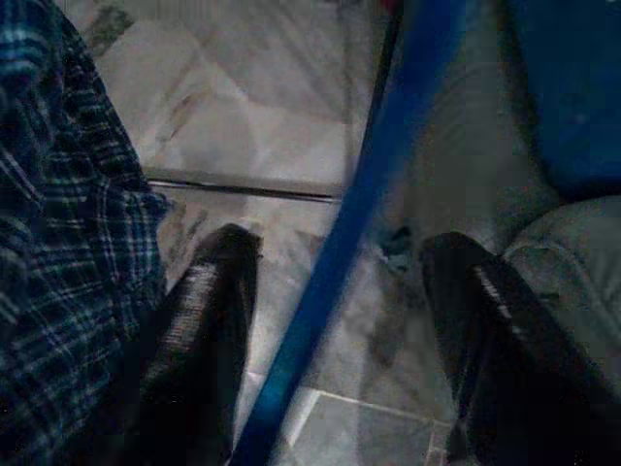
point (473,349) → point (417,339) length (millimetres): 744
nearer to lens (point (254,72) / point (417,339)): point (417,339)
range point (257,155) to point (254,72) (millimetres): 233
